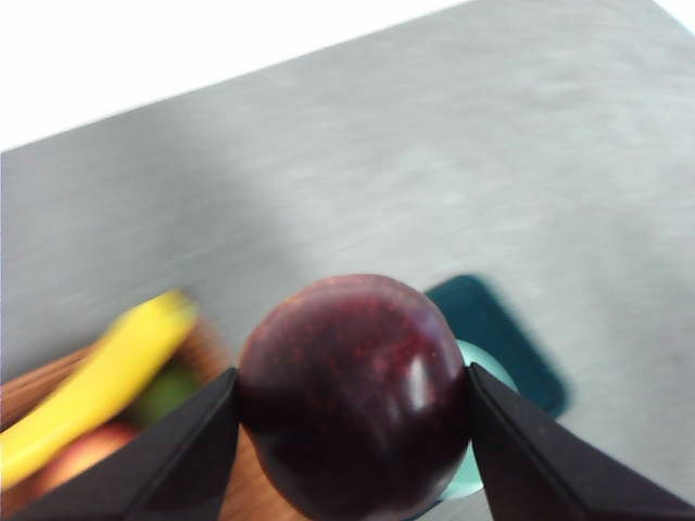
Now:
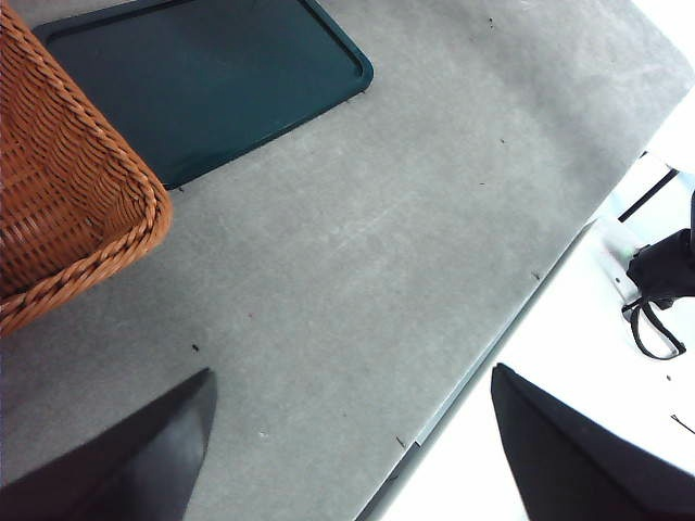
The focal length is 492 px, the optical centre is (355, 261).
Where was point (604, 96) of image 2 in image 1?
out of view
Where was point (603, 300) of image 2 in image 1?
out of view
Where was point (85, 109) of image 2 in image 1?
out of view
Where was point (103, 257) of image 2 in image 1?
out of view
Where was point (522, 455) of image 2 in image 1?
on the gripper
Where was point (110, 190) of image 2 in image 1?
out of view
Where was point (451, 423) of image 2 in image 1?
out of view
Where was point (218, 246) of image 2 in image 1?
out of view
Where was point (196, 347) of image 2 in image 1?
out of view
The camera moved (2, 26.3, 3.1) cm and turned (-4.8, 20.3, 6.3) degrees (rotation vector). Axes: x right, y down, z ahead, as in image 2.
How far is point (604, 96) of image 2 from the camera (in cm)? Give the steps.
In image 1: out of view, so can't triangulate
Depth: about 66.5 cm
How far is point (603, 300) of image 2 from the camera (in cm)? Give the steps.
In image 1: out of view, so can't triangulate
Depth: about 49.5 cm
